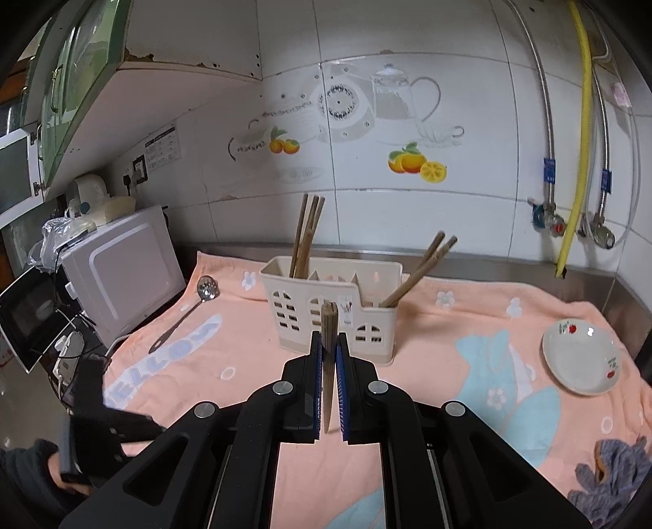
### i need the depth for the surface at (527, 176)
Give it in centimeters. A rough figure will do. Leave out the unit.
29

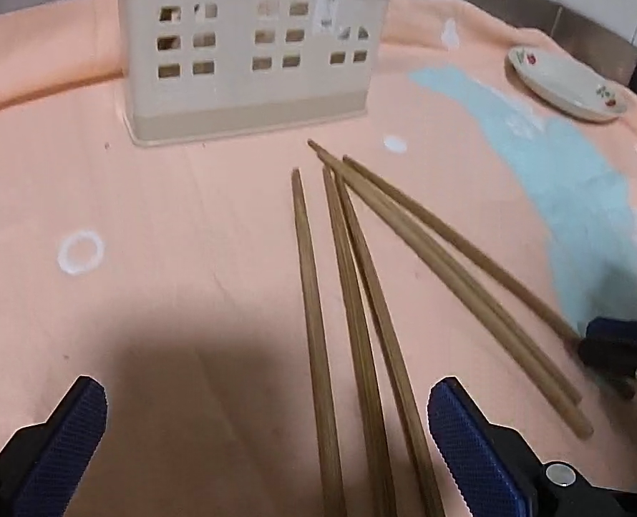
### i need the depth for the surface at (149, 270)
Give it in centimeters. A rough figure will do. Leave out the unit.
20

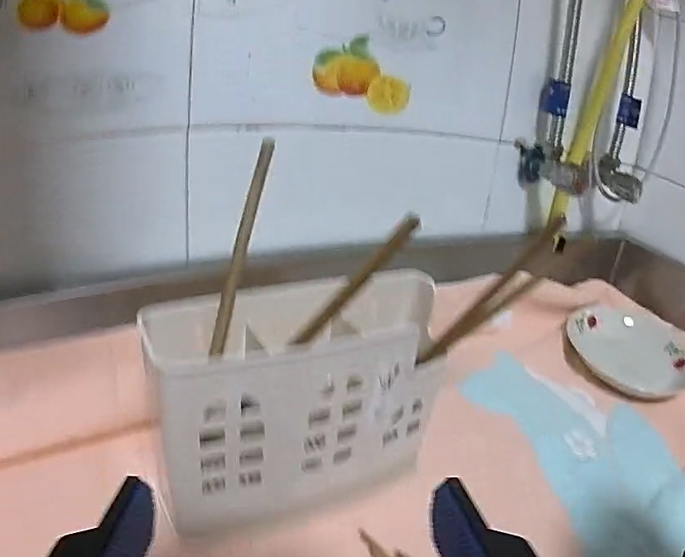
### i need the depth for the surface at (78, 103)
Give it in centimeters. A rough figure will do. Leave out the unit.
31

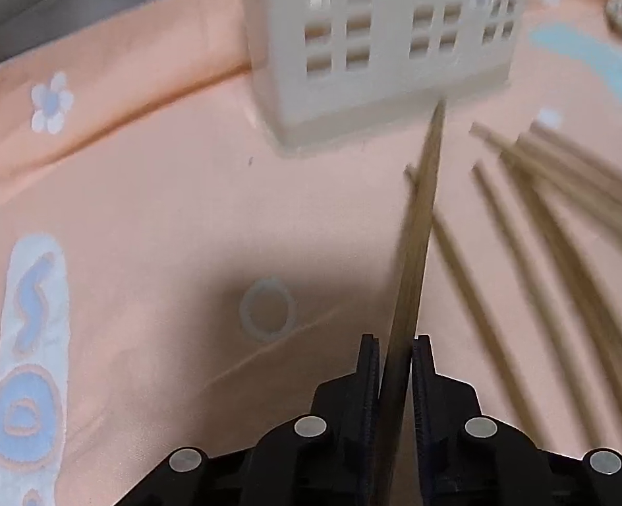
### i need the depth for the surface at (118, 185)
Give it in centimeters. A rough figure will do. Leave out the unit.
24

